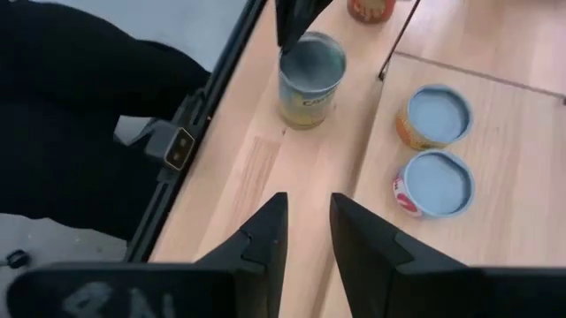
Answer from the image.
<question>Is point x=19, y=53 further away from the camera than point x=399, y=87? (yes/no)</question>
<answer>Yes.</answer>
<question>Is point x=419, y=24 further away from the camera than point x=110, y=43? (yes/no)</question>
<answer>No.</answer>
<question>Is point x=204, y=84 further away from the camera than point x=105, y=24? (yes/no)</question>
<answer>No.</answer>
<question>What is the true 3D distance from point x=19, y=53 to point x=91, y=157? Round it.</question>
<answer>My estimate is 0.21 m.</answer>
